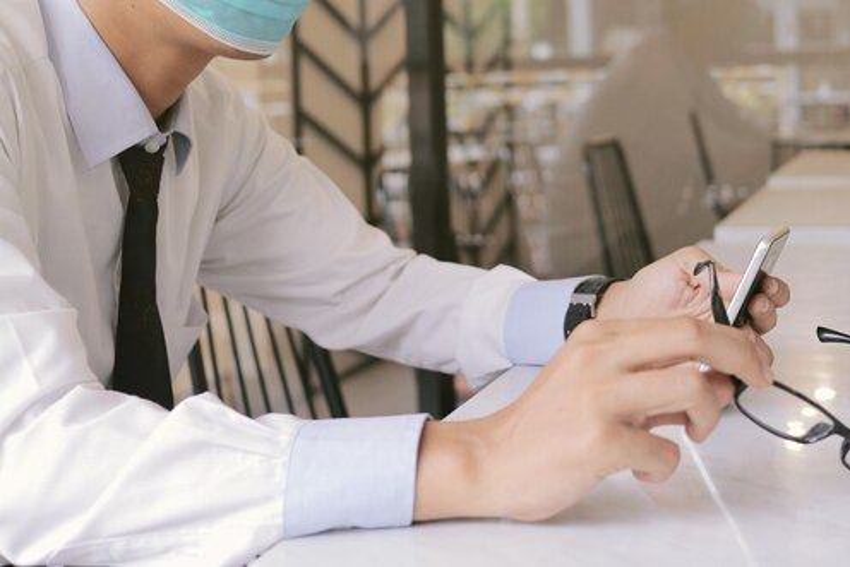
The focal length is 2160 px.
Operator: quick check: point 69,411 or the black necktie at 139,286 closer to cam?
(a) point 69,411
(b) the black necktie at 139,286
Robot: (a) point 69,411
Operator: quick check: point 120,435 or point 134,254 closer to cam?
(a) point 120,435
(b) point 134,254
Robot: (a) point 120,435
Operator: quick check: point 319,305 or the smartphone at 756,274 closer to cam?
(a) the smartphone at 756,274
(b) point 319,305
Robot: (a) the smartphone at 756,274
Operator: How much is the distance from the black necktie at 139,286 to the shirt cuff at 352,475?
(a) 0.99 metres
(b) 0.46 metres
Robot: (b) 0.46 metres
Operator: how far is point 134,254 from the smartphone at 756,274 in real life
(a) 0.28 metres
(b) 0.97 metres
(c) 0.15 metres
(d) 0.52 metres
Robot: (d) 0.52 metres
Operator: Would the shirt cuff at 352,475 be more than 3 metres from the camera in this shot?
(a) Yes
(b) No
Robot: (b) No
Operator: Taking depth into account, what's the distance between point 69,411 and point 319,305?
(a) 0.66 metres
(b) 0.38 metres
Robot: (a) 0.66 metres
